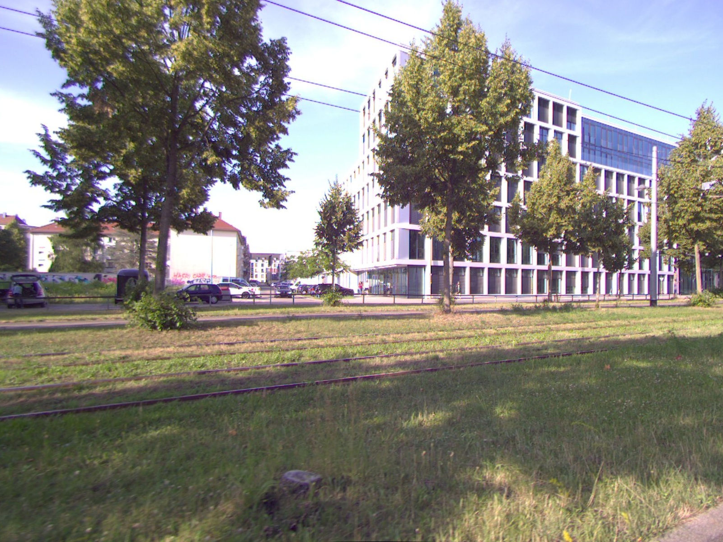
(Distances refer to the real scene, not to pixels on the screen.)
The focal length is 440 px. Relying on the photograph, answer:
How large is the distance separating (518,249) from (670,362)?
47313 millimetres

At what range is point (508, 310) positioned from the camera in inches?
716

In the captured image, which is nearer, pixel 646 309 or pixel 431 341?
pixel 431 341

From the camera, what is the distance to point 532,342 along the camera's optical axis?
10074 millimetres

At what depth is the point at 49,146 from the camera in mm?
20038

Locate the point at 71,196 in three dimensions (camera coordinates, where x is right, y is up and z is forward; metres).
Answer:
(-12.26, 3.05, 19.51)

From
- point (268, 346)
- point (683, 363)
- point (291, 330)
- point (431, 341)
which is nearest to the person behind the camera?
point (683, 363)

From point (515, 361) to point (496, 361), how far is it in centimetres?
32

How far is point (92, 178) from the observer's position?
66.6 feet

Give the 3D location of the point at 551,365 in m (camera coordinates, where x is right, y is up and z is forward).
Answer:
(3.12, -1.48, 7.13)

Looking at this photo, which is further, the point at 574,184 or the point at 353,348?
the point at 574,184

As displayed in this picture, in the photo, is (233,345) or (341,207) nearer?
(233,345)

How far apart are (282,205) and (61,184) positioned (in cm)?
1284

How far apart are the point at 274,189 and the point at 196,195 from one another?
1003 centimetres

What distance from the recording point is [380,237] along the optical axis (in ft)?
161

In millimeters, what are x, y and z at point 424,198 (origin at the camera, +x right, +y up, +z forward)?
(2799, 3083, 19614)

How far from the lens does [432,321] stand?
47.5 ft

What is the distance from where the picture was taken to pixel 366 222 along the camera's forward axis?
54231mm

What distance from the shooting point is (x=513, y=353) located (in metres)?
8.49

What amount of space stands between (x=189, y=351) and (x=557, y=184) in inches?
1289

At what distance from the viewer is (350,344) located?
31.2 ft

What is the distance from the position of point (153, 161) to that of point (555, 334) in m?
12.7

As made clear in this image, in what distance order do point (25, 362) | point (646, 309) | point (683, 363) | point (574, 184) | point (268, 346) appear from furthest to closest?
point (574, 184) → point (646, 309) → point (268, 346) → point (25, 362) → point (683, 363)
